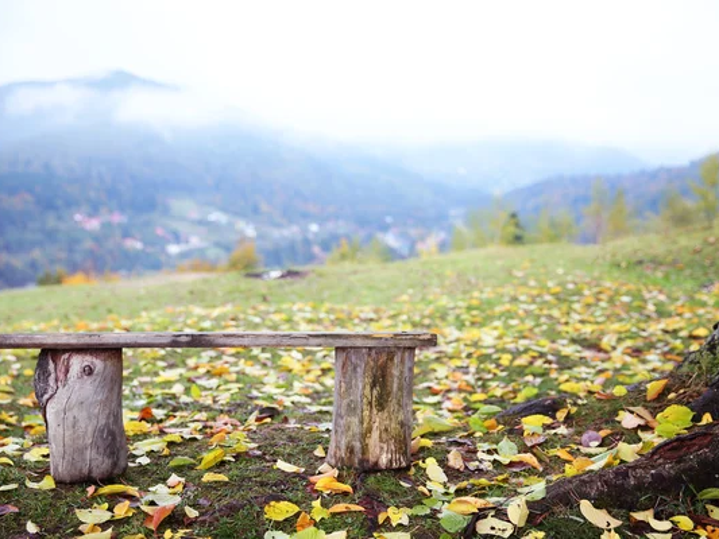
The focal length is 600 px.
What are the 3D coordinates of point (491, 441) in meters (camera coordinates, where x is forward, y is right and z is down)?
(3.60, 0.80, 1.04)

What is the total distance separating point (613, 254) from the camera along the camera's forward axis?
13.4 meters

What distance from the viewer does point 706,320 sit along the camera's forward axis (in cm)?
732

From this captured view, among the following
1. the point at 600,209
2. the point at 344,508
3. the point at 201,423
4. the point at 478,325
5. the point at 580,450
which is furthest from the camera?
the point at 600,209

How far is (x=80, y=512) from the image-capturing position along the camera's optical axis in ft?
8.74

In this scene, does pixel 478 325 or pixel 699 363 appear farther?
pixel 478 325

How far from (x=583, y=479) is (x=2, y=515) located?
2.59m

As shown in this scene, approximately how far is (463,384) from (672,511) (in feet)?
9.04

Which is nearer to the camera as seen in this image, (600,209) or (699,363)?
(699,363)

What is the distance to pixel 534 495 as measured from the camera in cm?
263

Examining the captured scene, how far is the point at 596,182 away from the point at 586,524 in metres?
55.2

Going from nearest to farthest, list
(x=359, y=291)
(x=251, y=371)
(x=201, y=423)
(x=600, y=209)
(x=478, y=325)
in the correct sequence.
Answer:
1. (x=201, y=423)
2. (x=251, y=371)
3. (x=478, y=325)
4. (x=359, y=291)
5. (x=600, y=209)

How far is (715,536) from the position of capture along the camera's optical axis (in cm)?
228

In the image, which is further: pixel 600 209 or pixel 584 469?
pixel 600 209

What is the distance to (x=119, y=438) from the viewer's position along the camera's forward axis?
10.4 ft

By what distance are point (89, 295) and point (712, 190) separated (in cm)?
3100

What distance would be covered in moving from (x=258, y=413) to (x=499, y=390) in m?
1.96

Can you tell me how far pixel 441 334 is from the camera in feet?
24.5

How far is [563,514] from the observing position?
250 cm

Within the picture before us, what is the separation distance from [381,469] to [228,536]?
92cm

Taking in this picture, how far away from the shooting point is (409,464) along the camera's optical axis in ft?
10.5

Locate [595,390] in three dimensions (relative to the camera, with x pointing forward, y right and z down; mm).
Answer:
(4316, 1714, 877)

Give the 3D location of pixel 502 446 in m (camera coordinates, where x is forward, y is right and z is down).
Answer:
(3.37, 0.81, 1.00)
